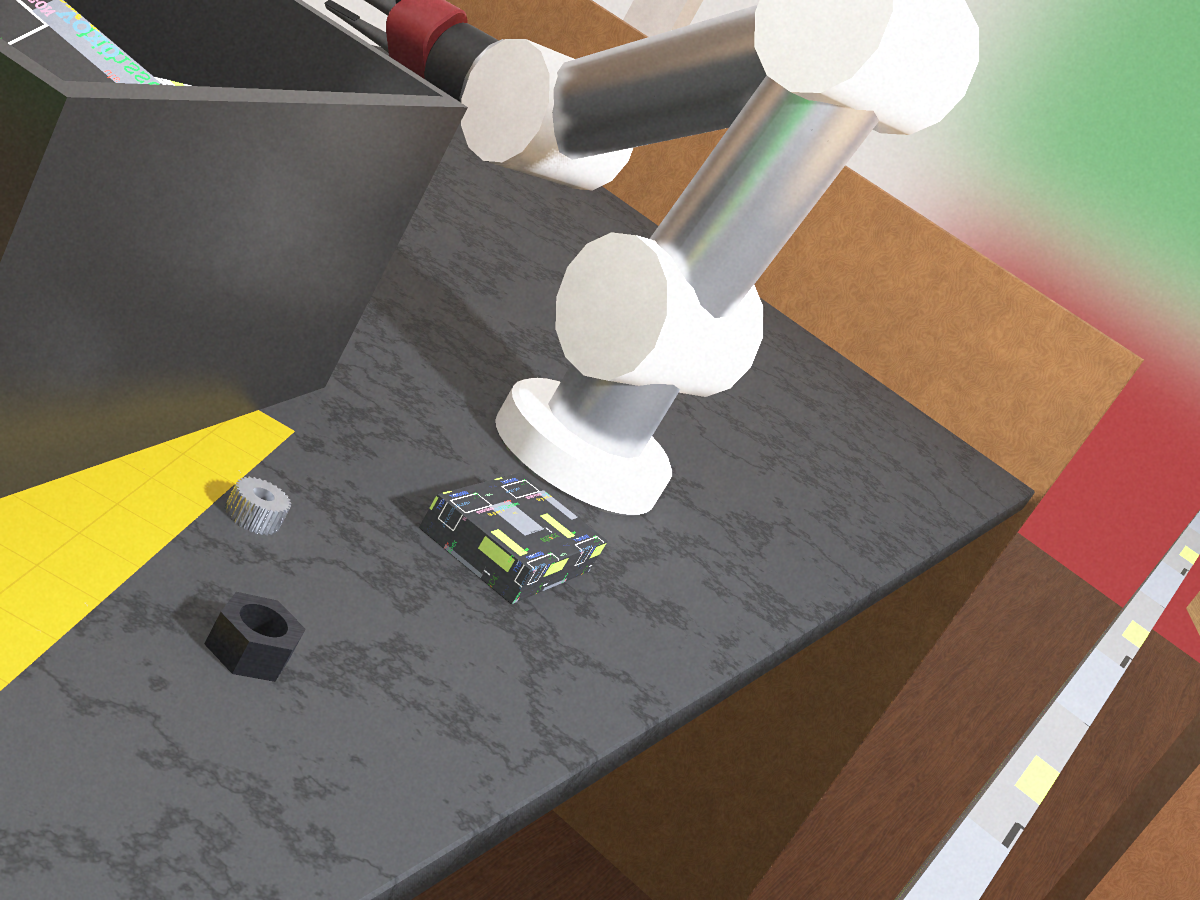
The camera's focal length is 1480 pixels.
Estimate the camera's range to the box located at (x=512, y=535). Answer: 36.0 inches
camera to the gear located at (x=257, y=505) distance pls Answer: 31.9 inches
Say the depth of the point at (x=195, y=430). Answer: 34.6 inches
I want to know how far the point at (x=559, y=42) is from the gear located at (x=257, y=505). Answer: 56.0 inches
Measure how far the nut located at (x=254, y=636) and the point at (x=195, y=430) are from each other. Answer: 8.7 inches
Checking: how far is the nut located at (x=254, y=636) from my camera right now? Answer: 27.5 inches
